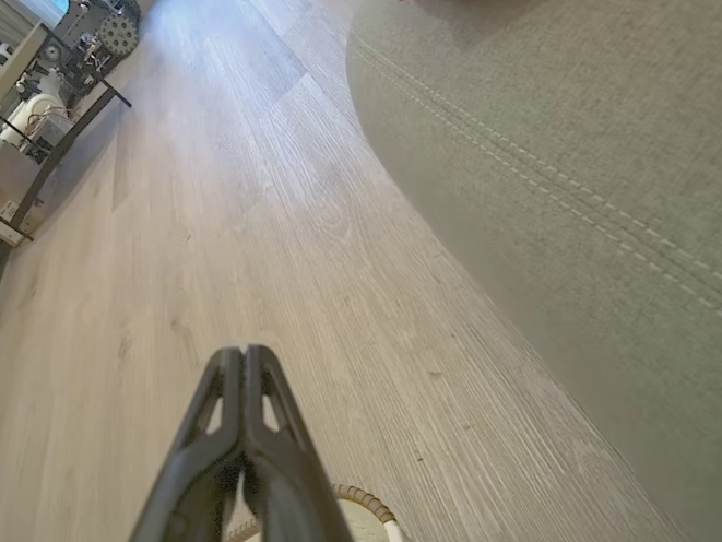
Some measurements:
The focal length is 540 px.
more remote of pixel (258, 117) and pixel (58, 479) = pixel (258, 117)
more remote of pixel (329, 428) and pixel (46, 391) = pixel (46, 391)
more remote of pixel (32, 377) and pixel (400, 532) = pixel (32, 377)
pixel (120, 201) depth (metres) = 1.6
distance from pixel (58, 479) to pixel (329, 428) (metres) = 0.7
